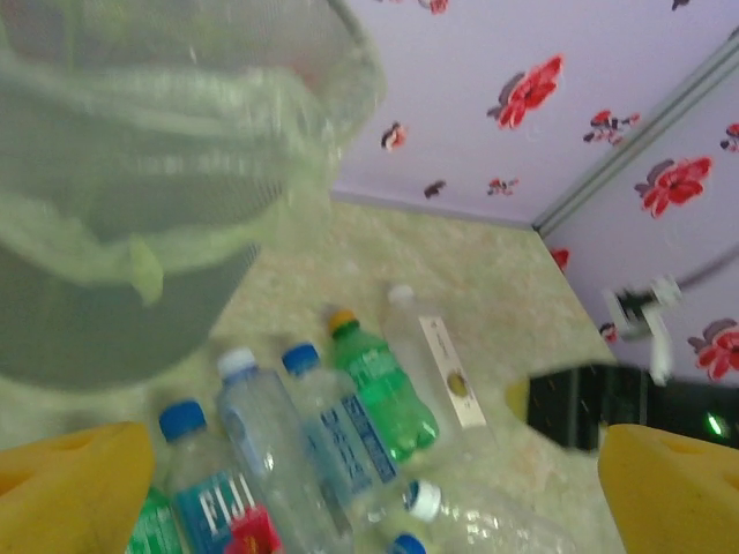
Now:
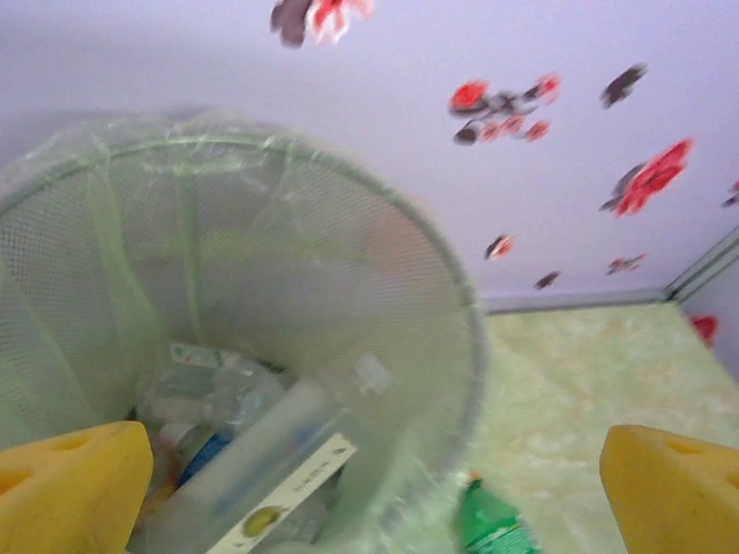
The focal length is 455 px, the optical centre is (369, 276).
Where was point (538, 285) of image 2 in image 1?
[426, 192]
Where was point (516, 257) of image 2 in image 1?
[409, 155]
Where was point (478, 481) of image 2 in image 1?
[356, 323]
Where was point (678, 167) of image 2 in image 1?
[552, 85]
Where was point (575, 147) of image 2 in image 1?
[470, 34]
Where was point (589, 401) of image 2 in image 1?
[461, 289]
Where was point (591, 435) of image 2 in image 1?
[460, 314]
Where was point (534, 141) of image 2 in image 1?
[437, 14]
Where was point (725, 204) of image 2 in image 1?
[586, 138]
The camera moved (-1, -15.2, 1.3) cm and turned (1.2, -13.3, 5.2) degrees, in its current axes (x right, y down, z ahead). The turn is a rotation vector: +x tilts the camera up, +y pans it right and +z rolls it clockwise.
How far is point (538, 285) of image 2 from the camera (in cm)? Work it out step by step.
Same point in image 1: (426, 192)
Lens distortion: small
Without the rotation = (426, 192) rotated by (-1.2, 13.3, -5.2) degrees = (530, 187)
Disparity in y = 187 - 285 = -98 px
Pixels from centre = 187 - 276 = -89 px
Depth = (focal length * move down - pixels from centre * move ahead) / disparity = (455 * (-15.2) - (-89) * 1.3) / (-98) = (-6916 - (-115.7)) / (-98) = -6800.3 / (-98) = 69.4 cm
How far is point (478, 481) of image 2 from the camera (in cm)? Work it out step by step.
Same point in image 1: (356, 323)
Lens distortion: small
Without the rotation = (356, 323) rotated by (-1.2, 13.3, -5.2) degrees = (468, 330)
Disparity in y = 330 - 481 = -151 px
Pixels from centre = 330 - 276 = 54 px
Depth = (focal length * move down - pixels from centre * move ahead) / disparity = (455 * (-15.2) - 54 * 1.3) / (-151) = (-6916 - 70.2) / (-151) = -6986.2 / (-151) = 46.3 cm
